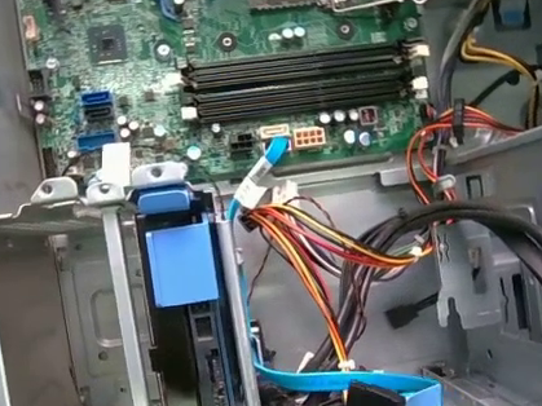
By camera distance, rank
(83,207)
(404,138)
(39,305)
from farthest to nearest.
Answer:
(404,138) > (39,305) > (83,207)

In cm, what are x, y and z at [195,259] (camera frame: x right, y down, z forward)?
(-2.5, 1.9, 17.1)

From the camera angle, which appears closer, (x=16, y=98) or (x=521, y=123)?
(x=16, y=98)

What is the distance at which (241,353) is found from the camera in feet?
0.592

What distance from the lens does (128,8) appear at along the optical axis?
31.6cm

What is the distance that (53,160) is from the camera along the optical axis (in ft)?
0.992

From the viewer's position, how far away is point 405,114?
331 millimetres

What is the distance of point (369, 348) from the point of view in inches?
13.10

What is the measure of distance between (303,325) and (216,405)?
16.0 centimetres

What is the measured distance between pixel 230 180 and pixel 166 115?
0.055m

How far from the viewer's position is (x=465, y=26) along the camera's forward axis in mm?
325

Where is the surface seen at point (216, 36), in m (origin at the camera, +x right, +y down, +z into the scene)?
(-0.033, -0.101, 0.321)

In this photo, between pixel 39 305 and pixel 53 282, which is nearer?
pixel 39 305

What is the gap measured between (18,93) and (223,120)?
0.115m

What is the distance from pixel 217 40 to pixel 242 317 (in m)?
0.197

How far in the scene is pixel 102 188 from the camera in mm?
170

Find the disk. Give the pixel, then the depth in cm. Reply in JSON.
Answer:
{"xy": [193, 352], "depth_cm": 17.4}

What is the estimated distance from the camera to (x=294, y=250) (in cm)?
28.3
